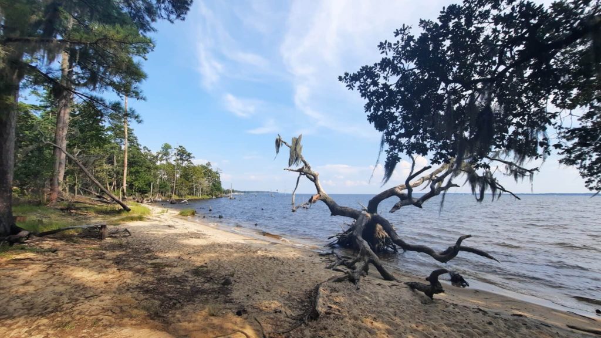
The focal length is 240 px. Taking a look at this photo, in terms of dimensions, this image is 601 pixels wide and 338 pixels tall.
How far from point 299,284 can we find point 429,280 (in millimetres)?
2956

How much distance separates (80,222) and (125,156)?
16504 millimetres

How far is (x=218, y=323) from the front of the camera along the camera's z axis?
3398 mm

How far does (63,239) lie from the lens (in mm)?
7191

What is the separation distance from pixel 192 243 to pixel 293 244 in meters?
6.06

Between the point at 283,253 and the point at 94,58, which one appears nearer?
the point at 94,58

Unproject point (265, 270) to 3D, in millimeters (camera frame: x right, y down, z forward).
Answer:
(-978, 2853, 6754)

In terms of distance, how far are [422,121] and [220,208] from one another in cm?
4741

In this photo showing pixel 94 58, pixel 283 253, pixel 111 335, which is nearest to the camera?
pixel 111 335

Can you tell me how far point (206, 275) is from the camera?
567 cm

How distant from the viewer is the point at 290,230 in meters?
20.8

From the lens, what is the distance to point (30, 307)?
3344mm

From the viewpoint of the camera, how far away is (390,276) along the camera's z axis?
7094 mm

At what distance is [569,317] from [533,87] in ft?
20.0

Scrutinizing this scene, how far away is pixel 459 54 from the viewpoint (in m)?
3.75

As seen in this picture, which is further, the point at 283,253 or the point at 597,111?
the point at 283,253

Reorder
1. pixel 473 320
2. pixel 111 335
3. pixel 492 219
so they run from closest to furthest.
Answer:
pixel 111 335, pixel 473 320, pixel 492 219

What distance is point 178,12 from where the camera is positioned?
6129 mm

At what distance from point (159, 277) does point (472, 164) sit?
22.8 ft

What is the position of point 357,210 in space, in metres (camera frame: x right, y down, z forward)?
(2.85, 2.11, 12.11)

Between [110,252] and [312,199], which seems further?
[312,199]

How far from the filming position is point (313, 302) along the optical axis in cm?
434

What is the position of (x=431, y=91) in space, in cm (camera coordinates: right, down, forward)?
(219, -129, 403)
